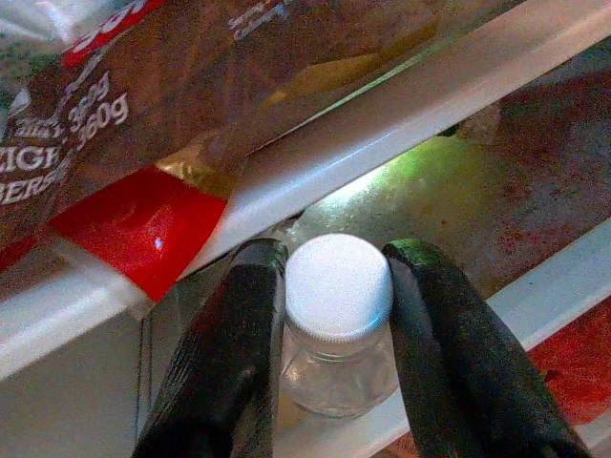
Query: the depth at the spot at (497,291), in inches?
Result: I'd estimate 8.7 in.
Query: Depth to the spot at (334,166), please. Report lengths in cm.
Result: Estimated at 9.8 cm.
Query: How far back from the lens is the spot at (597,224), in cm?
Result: 22.6 cm.
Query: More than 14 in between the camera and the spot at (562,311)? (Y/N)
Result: N.
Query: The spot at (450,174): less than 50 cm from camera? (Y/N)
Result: Y.
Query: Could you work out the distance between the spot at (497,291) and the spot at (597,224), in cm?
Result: approx 7.3 cm
